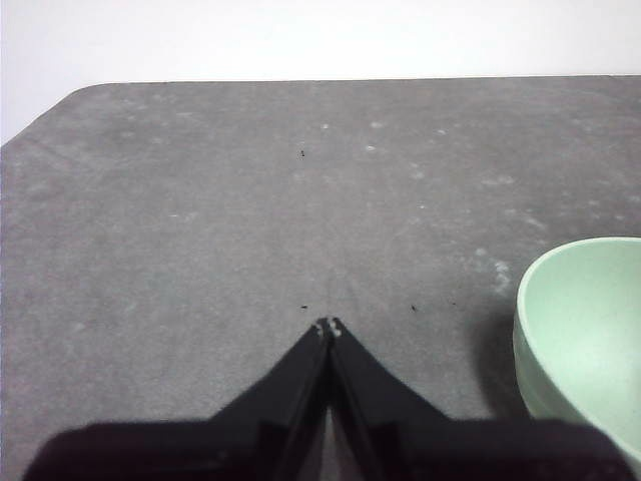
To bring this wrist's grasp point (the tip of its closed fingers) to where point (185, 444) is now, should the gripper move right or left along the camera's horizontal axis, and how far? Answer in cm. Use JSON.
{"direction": "left", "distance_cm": 1.7}

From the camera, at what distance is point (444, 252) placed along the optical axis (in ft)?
1.192

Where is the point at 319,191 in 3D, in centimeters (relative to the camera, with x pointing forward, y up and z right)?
(44.4, 4.8, -0.8)

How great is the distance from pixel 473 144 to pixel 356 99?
8.25 inches

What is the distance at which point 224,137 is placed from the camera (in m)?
0.552

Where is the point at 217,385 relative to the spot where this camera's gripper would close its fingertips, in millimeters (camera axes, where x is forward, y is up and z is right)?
(128, -56, -63)

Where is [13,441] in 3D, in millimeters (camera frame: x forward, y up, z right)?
(233, -103, -162)

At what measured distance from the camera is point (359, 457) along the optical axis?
8.3cm

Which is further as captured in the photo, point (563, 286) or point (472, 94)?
point (472, 94)

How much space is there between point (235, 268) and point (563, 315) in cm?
22.2

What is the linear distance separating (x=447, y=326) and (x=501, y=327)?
0.035m

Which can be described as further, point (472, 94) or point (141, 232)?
point (472, 94)

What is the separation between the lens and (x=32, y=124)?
591mm

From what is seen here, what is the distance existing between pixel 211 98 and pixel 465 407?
0.573 m

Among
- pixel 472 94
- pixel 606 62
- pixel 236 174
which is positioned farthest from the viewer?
pixel 606 62

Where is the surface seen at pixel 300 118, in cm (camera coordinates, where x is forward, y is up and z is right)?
(60.7, 16.4, -3.6)

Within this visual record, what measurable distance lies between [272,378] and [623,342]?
24.3cm

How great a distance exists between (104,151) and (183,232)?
208 mm

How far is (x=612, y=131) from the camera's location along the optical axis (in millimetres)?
560

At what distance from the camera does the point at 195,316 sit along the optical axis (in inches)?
12.05

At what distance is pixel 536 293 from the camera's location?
22.6cm

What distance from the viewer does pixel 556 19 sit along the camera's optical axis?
707 mm

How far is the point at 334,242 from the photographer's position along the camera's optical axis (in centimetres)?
37.6

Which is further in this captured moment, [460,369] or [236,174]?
[236,174]

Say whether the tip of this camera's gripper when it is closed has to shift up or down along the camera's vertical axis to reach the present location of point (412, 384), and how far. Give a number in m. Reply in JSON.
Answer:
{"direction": "down", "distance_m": 0.055}

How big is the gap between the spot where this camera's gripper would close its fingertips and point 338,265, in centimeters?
21.8

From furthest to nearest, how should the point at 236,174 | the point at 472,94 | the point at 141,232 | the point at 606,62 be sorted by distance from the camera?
1. the point at 606,62
2. the point at 472,94
3. the point at 236,174
4. the point at 141,232
